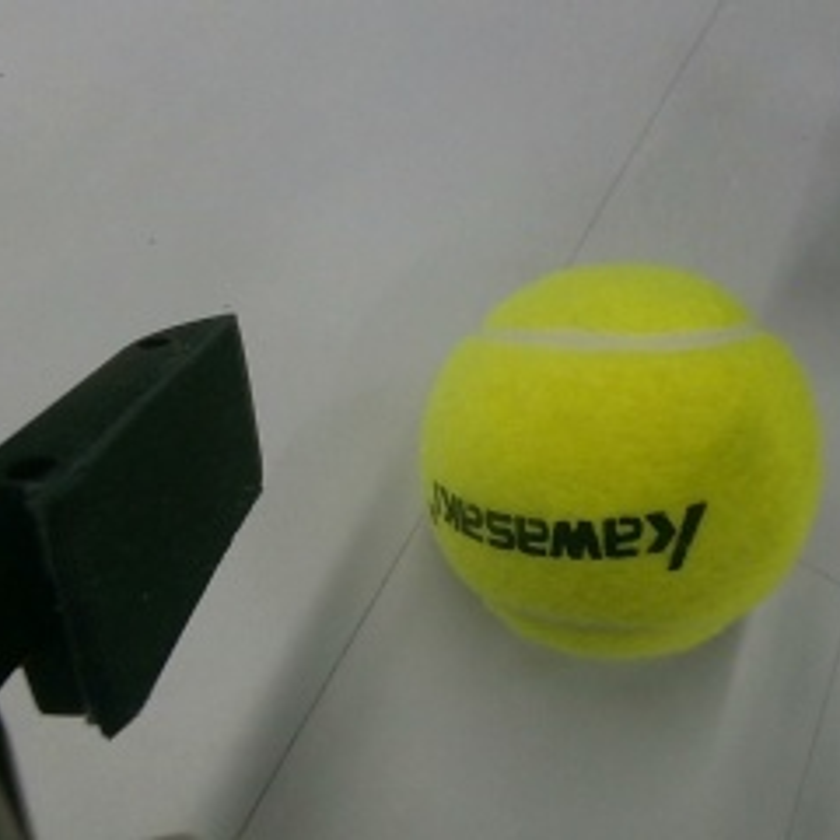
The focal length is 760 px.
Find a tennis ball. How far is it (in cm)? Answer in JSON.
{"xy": [624, 460], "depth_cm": 10.1}
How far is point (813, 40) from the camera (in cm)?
24.6
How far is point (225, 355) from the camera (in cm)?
9.0
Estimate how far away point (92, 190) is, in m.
0.17
